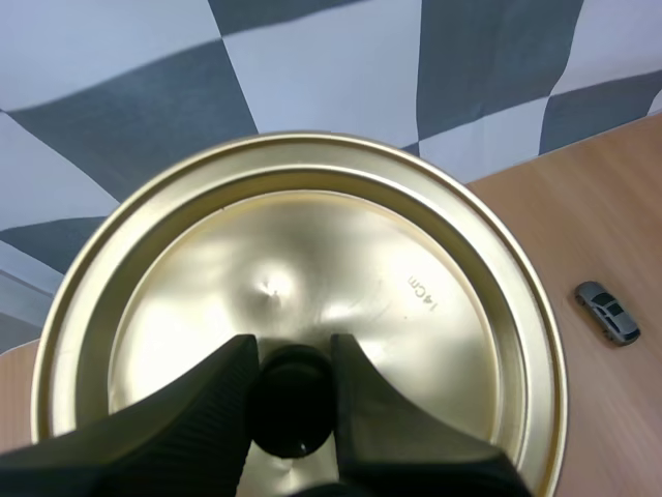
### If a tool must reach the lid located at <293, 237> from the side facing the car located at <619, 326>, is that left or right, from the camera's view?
right

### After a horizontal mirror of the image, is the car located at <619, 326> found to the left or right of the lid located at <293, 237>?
left

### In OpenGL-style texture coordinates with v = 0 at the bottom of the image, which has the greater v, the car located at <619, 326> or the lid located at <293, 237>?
the lid

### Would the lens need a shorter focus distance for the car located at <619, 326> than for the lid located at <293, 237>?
no

